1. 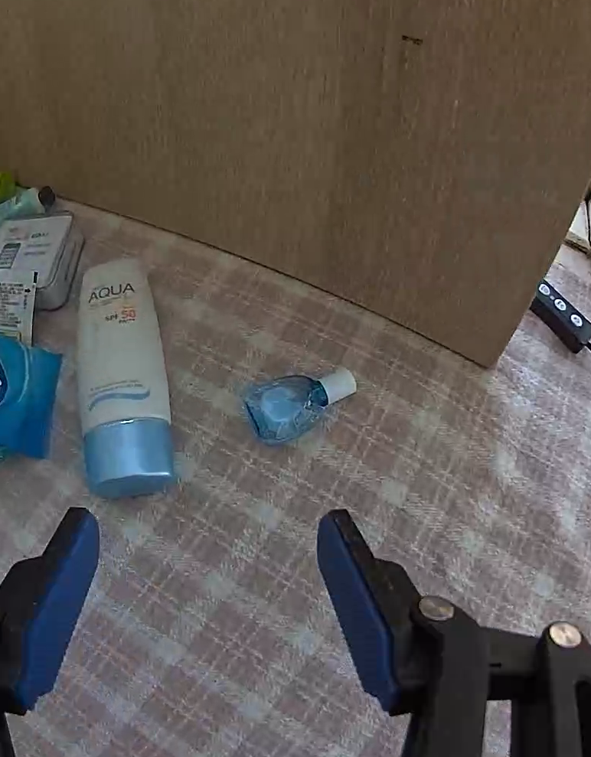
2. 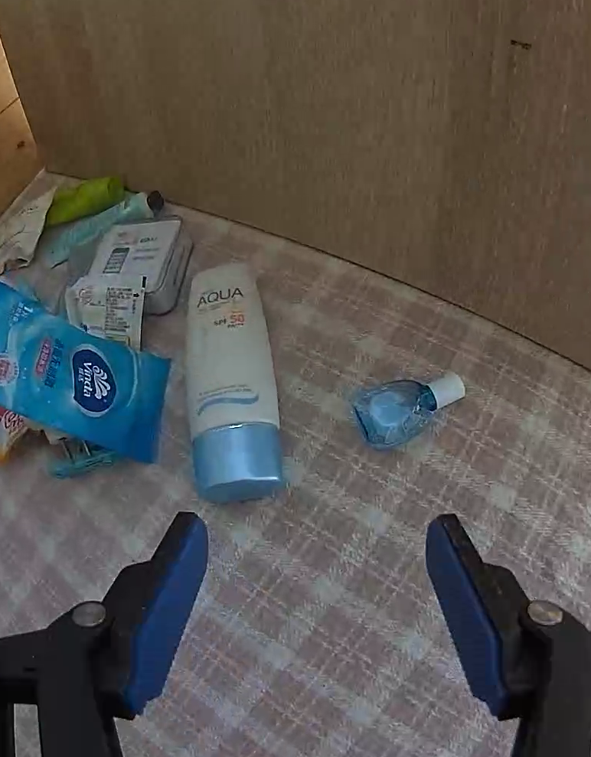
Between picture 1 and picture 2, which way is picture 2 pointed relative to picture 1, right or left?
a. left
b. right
a. left
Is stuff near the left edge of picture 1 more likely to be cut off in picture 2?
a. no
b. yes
a. no
